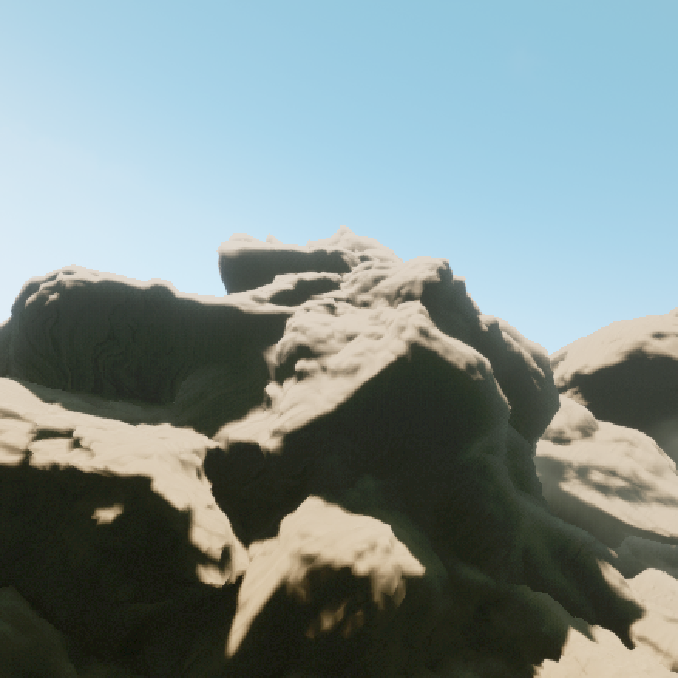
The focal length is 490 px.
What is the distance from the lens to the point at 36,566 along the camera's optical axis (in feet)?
86.9

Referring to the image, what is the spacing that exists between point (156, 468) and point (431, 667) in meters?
20.5

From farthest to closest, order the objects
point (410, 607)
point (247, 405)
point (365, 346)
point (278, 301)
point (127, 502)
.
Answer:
1. point (278, 301)
2. point (365, 346)
3. point (247, 405)
4. point (410, 607)
5. point (127, 502)

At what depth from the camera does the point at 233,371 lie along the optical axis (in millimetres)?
45641

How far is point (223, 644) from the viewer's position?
24.6 metres

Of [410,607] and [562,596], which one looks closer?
[410,607]

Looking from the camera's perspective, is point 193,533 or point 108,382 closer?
point 193,533

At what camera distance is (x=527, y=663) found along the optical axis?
91.4 feet

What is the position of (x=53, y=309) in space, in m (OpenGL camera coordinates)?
(-27.09, 2.60, -46.44)

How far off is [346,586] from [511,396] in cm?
4202

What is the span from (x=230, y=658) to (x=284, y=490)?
11607 mm

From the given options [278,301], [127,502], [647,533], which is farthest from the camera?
[647,533]

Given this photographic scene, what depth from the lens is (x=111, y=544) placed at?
24.5 m

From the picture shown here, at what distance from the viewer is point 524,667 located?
28422 mm

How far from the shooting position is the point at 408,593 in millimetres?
28144

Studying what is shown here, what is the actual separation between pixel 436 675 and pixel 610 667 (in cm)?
948

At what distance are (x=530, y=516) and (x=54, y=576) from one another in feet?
133

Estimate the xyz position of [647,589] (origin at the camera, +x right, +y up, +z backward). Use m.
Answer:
(39.84, -32.47, -61.93)

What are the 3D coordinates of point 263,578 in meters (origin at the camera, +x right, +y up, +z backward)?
(-4.41, -13.98, -27.19)

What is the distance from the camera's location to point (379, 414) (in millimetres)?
40613

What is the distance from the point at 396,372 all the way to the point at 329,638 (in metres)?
21.9

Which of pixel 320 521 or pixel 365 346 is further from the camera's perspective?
pixel 365 346

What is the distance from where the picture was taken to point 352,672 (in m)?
24.6
